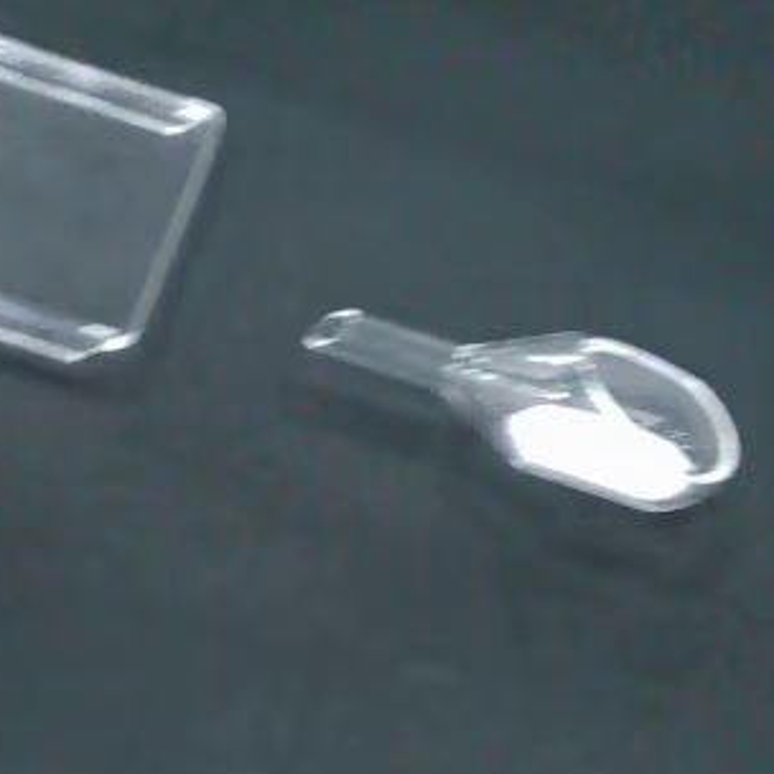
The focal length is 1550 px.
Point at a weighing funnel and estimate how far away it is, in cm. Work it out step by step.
Pixel: (558, 413)
Opposite edges: (316, 325), (739, 463)
Apparent size = sqrt((739 - 316)^2 + (463 - 325)^2) = 445 px
True size: about 11.2 cm
Distance from the camera = focal length * true size / apparent size = 1550 * 11.2 / 445 = 39.0 cm
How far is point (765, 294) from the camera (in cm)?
43.3
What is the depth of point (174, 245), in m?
0.405
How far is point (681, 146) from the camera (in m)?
0.465
